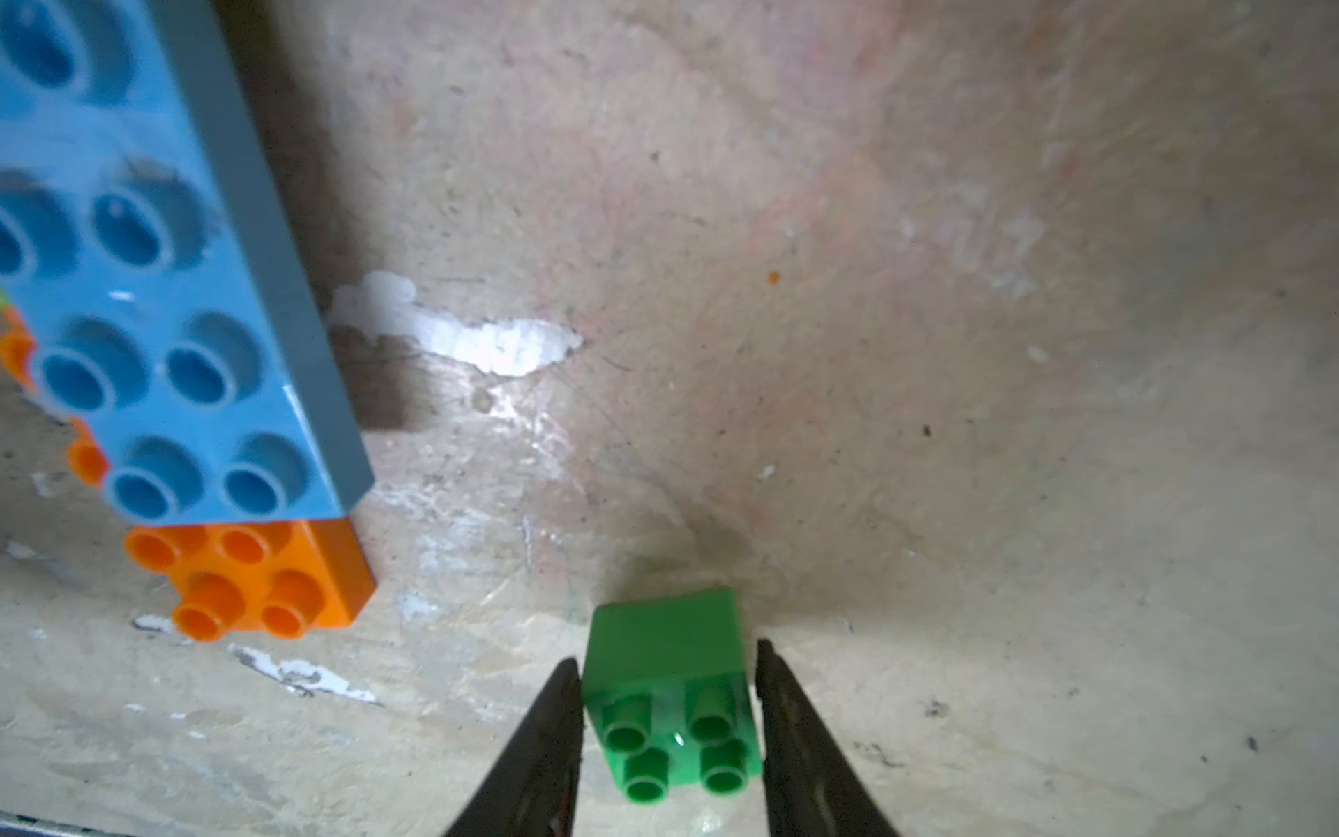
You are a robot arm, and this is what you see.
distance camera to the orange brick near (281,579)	9.0 centimetres
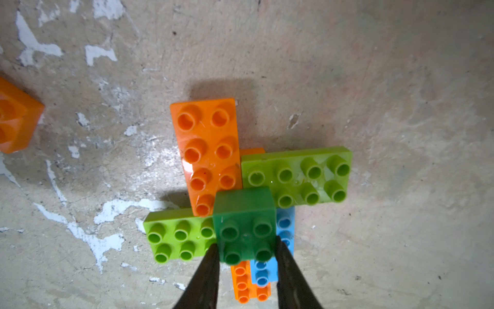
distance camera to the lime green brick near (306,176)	9.7 centimetres
